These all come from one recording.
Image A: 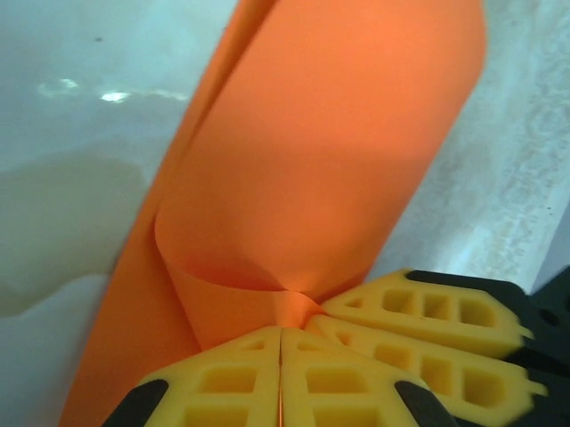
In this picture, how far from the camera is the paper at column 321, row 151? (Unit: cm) roughly 9.6 cm
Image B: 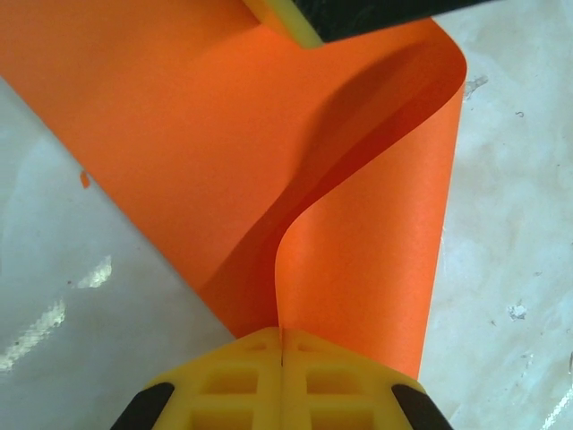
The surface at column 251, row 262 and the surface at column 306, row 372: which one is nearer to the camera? the surface at column 306, row 372
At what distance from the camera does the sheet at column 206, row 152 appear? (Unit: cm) roughly 8.8 cm
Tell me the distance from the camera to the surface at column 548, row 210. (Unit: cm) roughly 12.4 cm
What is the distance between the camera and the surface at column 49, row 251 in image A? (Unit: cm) roughly 6.0 cm
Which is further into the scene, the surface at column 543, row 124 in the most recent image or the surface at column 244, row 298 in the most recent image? the surface at column 543, row 124 in the most recent image
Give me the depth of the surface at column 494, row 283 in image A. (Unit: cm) roughly 10.3 cm
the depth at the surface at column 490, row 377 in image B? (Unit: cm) roughly 12.2 cm
